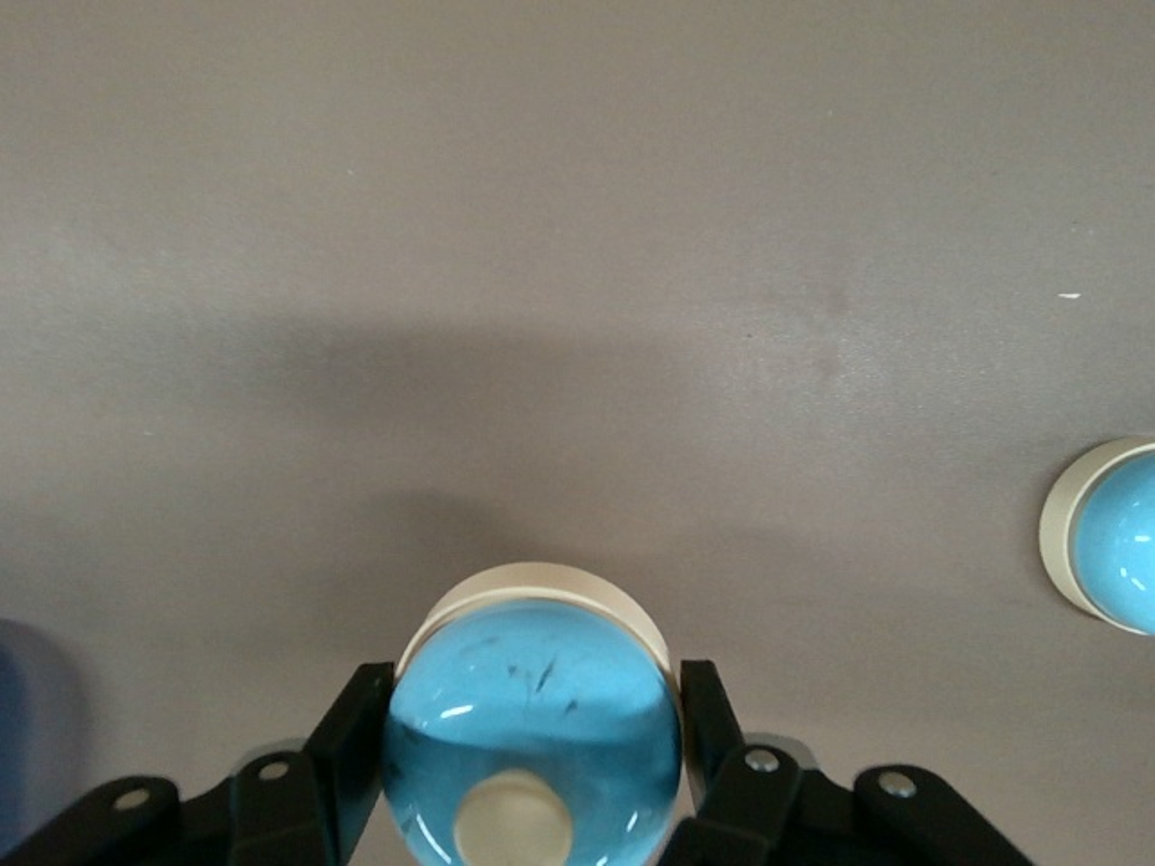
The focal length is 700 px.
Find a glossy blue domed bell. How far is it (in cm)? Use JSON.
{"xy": [533, 733], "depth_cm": 12.1}
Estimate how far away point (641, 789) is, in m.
0.124
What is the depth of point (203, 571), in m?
0.251
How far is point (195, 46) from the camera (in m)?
0.233
